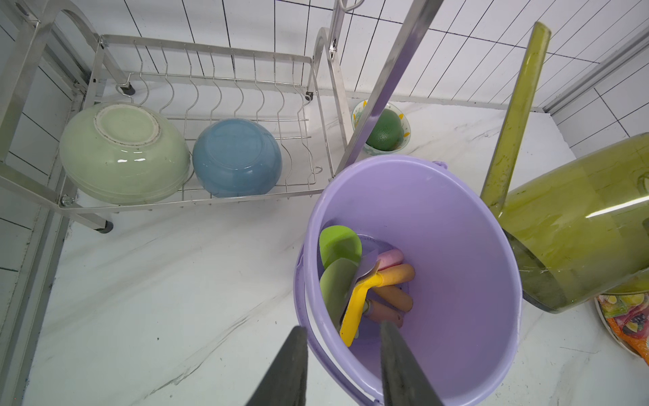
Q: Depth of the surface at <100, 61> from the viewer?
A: Somewhere near 30.3 cm.
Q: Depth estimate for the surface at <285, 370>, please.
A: I'd estimate 6.7 cm.
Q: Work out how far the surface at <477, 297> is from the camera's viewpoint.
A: About 22.7 cm from the camera.
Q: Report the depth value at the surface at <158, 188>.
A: Roughly 25.7 cm from the viewpoint.
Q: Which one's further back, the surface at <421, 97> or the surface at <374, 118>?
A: It would be the surface at <421, 97>.
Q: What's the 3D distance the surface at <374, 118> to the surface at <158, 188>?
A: Roughly 24.8 cm in a straight line.
